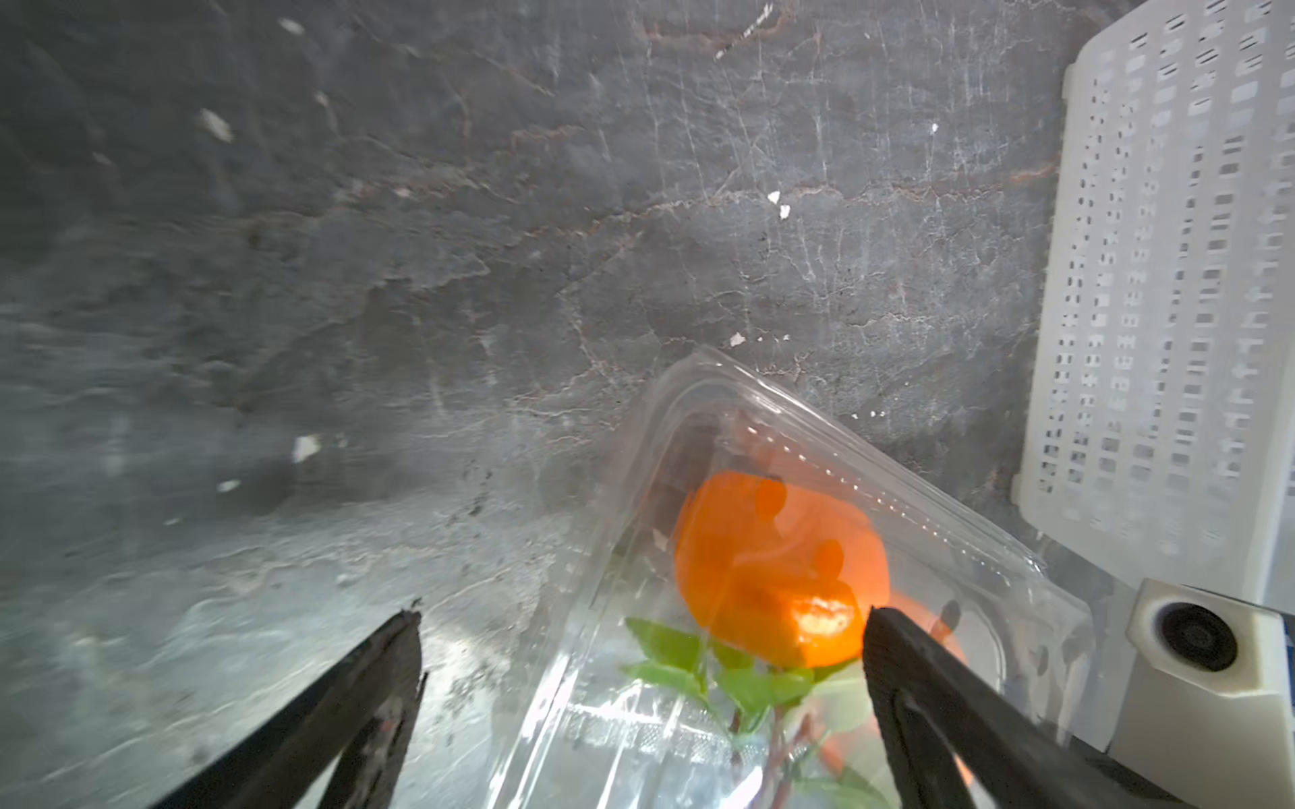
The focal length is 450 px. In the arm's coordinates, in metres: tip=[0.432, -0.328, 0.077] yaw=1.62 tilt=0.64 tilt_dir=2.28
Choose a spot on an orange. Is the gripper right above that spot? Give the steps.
Orange: at (789, 619)
Spot straight below the gripper: (553, 541)
Gap right in the picture ≈ 0.043 m
Gap up in the picture ≈ -0.007 m
Picture right, in the arm's axes = (cos(yaw), sin(yaw)) = (cos(1.62), sin(1.62)) = (-0.049, 0.999)
Picture up, in the arm's axes = (-sin(yaw), cos(yaw)) = (-0.999, -0.049)
Move = gap right × picture right + gap up × picture up = 0.043 × (-0.049, 0.999) + (-0.007) × (-0.999, -0.049) = (0.005, 0.043) m
New position = tip + move = (0.432, -0.328) + (0.005, 0.043) = (0.437, -0.285) m
Length of the move = √(0.005² + 0.043²) = 0.043 m
Lined up (within 0.02 m)? 0.043 ≥ 0.02, so no
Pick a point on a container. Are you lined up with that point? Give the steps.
Container: at (622, 743)
Spot straight below the gripper: (553, 541)
Gap right in the picture ≈ 0.026 m
Gap up in the picture ≈ -0.079 m
Picture right, in the arm's axes = (cos(yaw), sin(yaw)) = (cos(1.62), sin(1.62)) = (-0.049, 0.999)
Picture up, in the arm's axes = (-sin(yaw), cos(yaw)) = (-0.999, -0.049)
Move = gap right × picture right + gap up × picture up = 0.026 × (-0.049, 0.999) + (-0.079) × (-0.999, -0.049) = (0.078, 0.030) m
New position = tip + move = (0.432, -0.328) + (0.078, 0.030) = (0.510, -0.298) m
Length of the move = √(0.078² + 0.030²) = 0.084 m
Lined up (within 0.02 m)? 0.084 ≥ 0.02, so no
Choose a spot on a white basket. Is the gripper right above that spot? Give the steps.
White basket: at (1153, 478)
Spot straight below the gripper: (553, 541)
Gap right in the picture ≈ 0.283 m
Gap up in the picture ≈ -0.005 m, ignoring height (the point only appears above the landing spot because of the viewpoint)
Picture right, in the arm's axes = (cos(yaw), sin(yaw)) = (cos(1.62), sin(1.62)) = (-0.049, 0.999)
Picture up, in the arm's axes = (-sin(yaw), cos(yaw)) = (-0.999, -0.049)
Move = gap right × picture right + gap up × picture up = 0.283 × (-0.049, 0.999) + (-0.005) × (-0.999, -0.049) = (-0.009, 0.283) m
New position = tip + move = (0.432, -0.328) + (-0.009, 0.283) = (0.423, -0.045) m
Length of the move = √((-0.009)² + 0.283²) = 0.283 m
Lined up (within 0.02 m)? 0.283 ≥ 0.02, so no
